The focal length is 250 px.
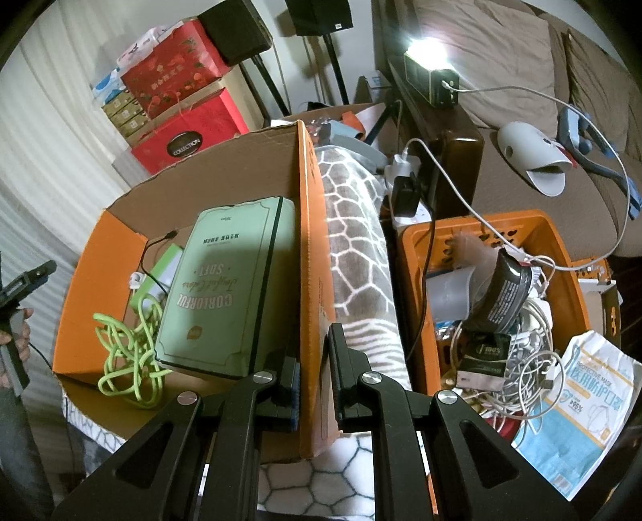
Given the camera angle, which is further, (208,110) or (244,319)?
(208,110)

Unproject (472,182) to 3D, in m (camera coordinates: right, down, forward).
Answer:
(0.263, -0.140, 0.334)

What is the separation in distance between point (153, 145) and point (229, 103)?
24.5 cm

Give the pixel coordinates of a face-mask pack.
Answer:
[590, 397]

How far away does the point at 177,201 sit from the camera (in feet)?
0.868

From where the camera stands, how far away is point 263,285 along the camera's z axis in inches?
5.23

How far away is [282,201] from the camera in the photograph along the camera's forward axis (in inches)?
6.52

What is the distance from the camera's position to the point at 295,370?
0.087 m

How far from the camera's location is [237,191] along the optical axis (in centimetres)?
26.2

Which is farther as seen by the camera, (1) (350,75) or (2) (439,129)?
(1) (350,75)

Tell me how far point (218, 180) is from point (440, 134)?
0.323 m

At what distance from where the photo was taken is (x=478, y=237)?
27.3 cm

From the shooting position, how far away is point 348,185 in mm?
266

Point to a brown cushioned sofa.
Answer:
(522,60)

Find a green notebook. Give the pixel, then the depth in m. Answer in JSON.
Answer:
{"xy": [225, 289], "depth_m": 0.135}

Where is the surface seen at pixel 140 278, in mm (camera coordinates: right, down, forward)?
(-241, 16, 278)

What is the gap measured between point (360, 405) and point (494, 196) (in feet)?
1.742

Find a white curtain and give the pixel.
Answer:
(52, 120)

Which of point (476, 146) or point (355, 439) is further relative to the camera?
point (476, 146)

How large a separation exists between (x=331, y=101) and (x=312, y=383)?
43.95 inches

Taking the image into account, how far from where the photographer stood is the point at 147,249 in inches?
12.28
